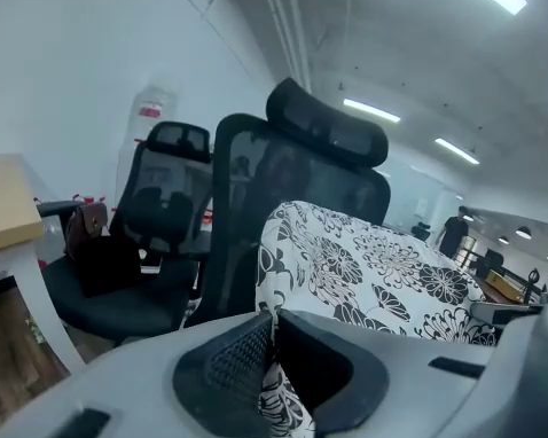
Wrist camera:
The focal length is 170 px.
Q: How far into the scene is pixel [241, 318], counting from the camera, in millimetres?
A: 91 millimetres
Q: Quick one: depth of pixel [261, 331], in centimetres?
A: 8.4 centimetres
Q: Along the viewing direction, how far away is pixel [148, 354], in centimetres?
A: 4.8 centimetres
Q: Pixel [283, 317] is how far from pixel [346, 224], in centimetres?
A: 16.9 centimetres
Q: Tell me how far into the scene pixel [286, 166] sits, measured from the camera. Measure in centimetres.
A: 27.2 centimetres
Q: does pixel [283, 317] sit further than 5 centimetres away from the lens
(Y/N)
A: Y
